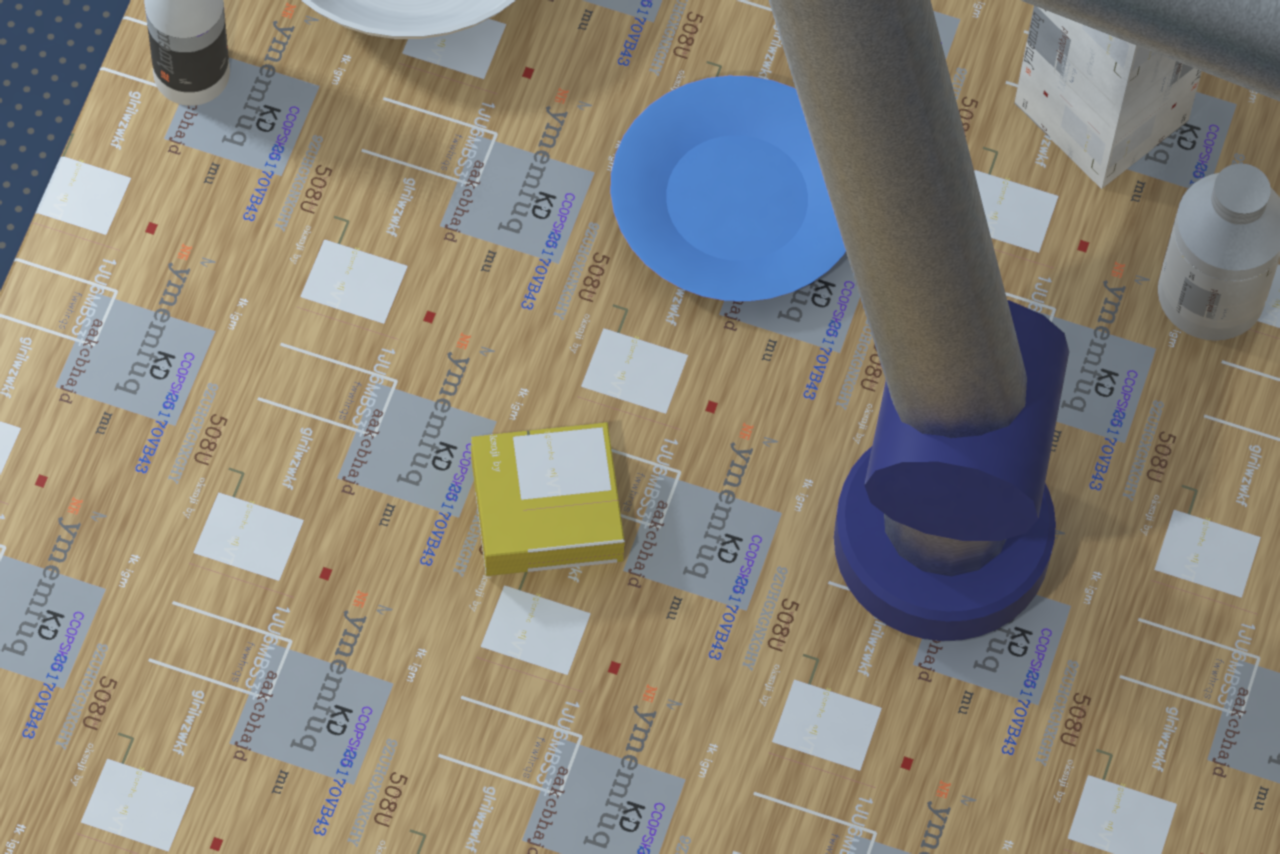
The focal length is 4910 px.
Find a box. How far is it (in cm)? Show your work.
Position in the image: (547, 499)
Edge pixels: (477, 506), (616, 491)
Span in the image = √((616 - 477)² + (506 - 491)²) = 140 px
Physical span ≈ 7.5 cm
Distance = focal length × physical span / span in the image = 4910 × 7.5 / 140 = 263.0 cm
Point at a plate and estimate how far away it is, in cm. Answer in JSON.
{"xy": [726, 191], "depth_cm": 273.5}
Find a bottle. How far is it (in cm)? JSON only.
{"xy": [1222, 254], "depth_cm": 262.8}
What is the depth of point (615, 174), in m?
2.723
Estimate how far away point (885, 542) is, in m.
2.611
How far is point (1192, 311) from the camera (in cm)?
268.5
